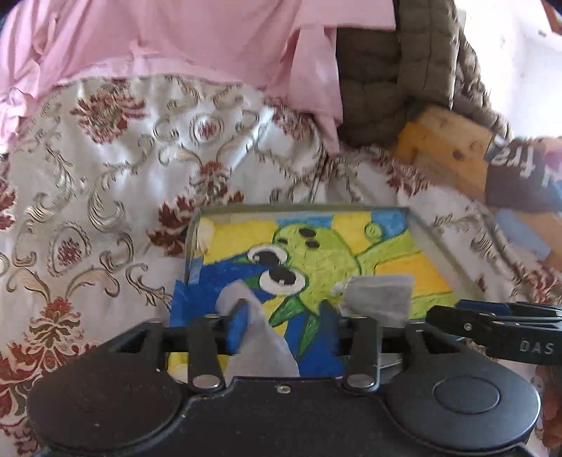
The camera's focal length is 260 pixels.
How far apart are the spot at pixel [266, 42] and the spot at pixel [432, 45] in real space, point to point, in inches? Somewhere around 19.6 in.
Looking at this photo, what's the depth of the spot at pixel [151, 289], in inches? Roughly 10.3 in.
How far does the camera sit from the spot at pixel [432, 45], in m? Estimated at 0.399 m.
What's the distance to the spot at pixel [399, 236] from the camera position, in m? It's roughly 0.400 m from the lens.
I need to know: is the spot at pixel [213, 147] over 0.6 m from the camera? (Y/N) N
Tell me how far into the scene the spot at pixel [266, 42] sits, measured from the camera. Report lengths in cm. 64.5 cm from the camera.
